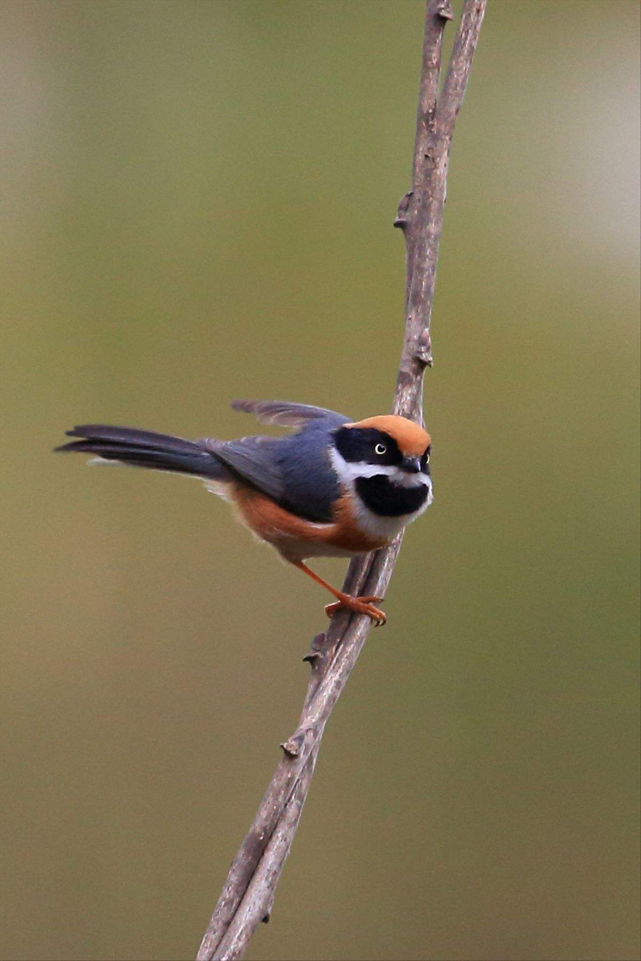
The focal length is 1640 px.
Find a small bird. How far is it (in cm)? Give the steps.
Position in the image: (298, 478)
Edge pixels: (67, 432), (428, 505)
Span in the image = √((428 - 67)² + (505 - 432)²) = 368 px
Physical span ≈ 9.5 cm
Depth = focal length × physical span / span in the image = 1640 × 9.5 / 368 = 42.3 cm
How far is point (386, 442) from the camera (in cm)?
39.8
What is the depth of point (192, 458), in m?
0.44
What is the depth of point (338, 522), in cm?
41.0
